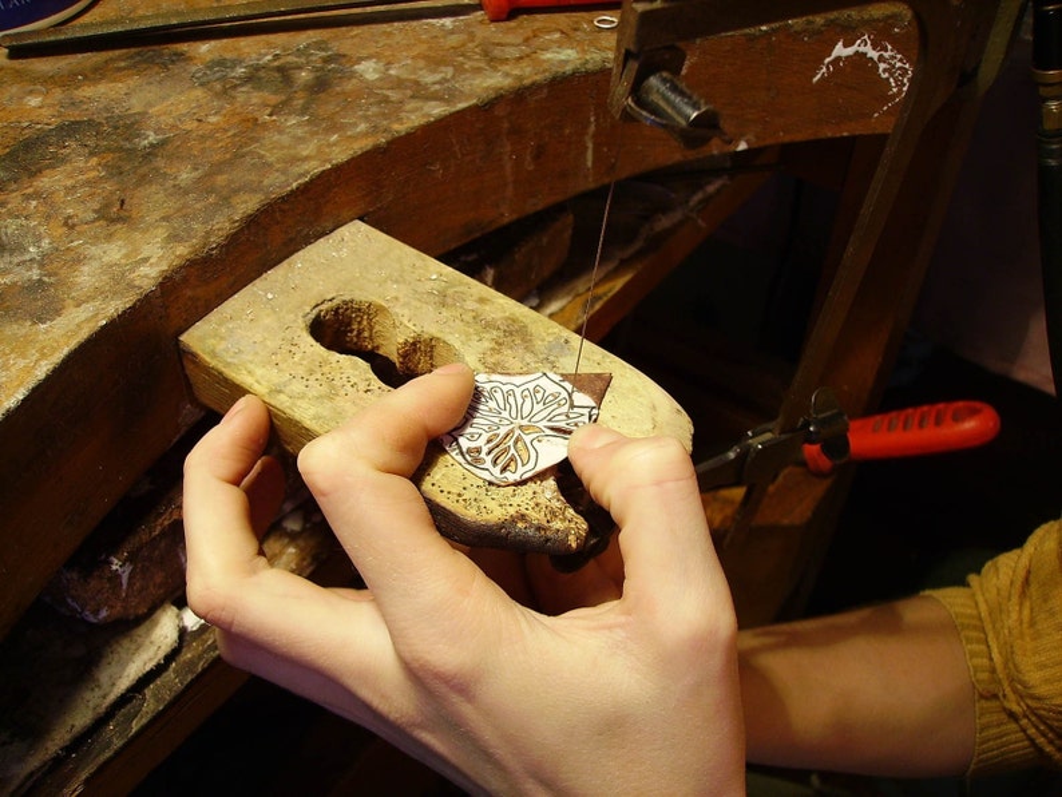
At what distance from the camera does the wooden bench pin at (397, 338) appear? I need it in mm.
Somewhere near 323 millimetres.
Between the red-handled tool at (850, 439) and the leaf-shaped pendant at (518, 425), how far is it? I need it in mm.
Approximately 143 millimetres.
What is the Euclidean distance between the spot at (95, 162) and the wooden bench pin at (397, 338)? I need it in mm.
Somewhere around 97 millimetres.
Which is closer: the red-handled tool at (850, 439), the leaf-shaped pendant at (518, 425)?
The leaf-shaped pendant sits closer.
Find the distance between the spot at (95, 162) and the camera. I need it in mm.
The depth is 336 millimetres.
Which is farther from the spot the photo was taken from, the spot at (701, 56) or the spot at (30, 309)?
It would be the spot at (701, 56).
